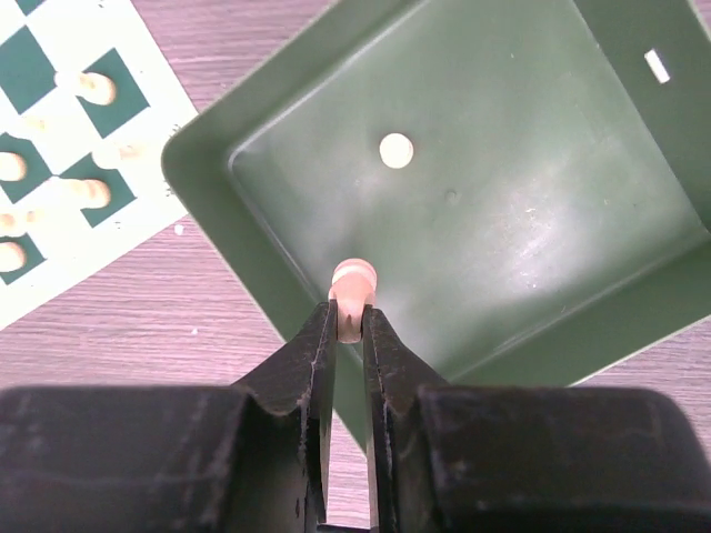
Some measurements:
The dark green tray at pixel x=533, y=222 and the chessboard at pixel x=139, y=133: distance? About 21.9 centimetres.
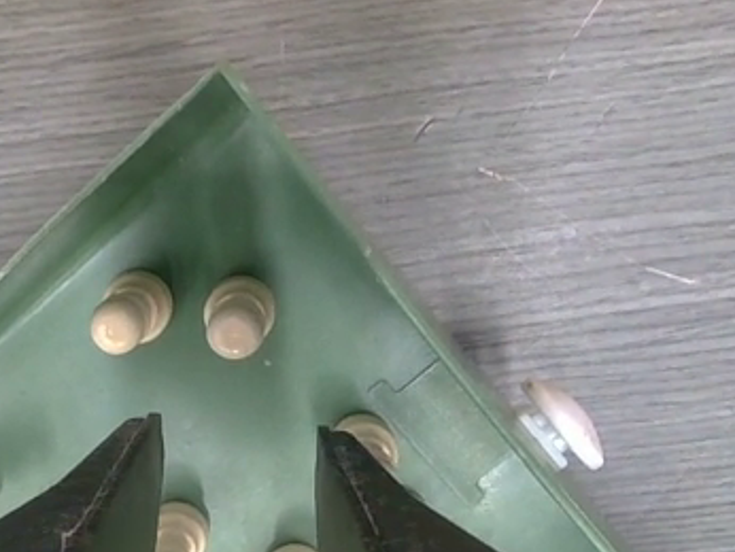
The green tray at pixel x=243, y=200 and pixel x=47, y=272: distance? About 4.7 centimetres.
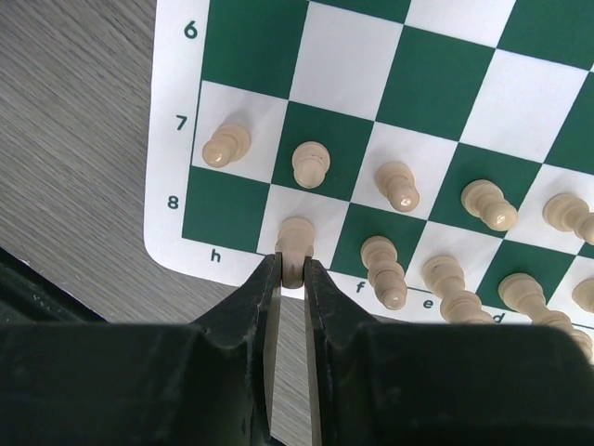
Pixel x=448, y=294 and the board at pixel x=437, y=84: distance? About 8.6 centimetres.
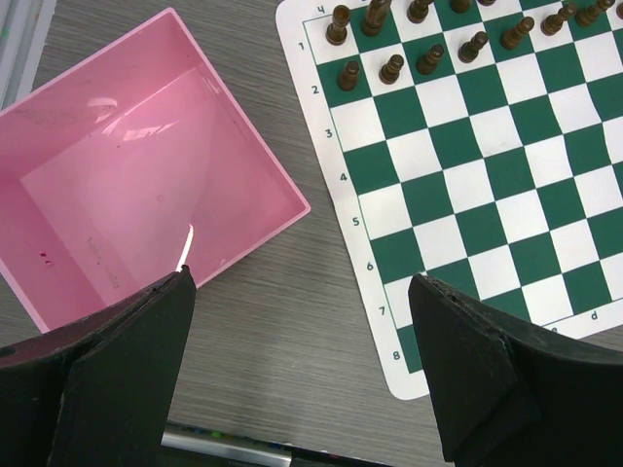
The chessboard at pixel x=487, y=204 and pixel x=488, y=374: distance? About 25.1 centimetres.
